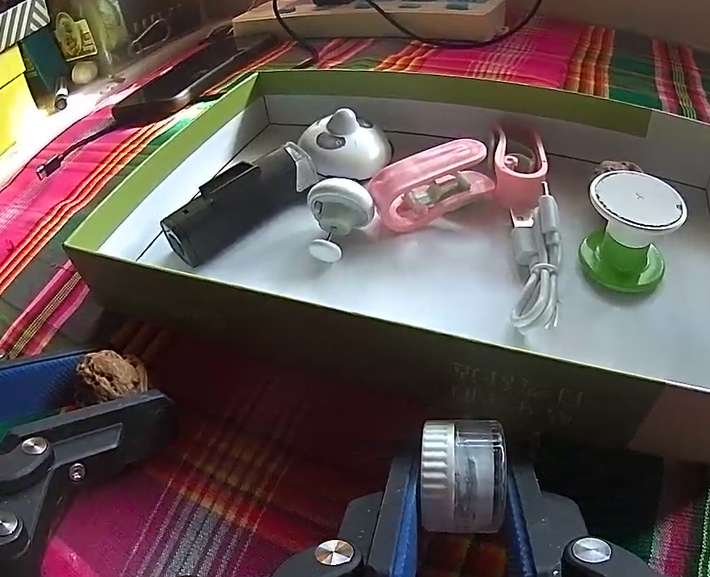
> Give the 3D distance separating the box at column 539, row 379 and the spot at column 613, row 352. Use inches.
approx. 1.9 inches
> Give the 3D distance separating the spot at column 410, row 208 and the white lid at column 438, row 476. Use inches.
approx. 4.4 inches
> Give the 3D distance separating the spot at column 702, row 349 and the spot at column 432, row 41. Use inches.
approx. 12.4 inches
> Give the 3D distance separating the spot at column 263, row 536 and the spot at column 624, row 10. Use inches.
approx. 19.8 inches
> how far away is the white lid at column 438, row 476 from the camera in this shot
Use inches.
approx. 3.8 inches
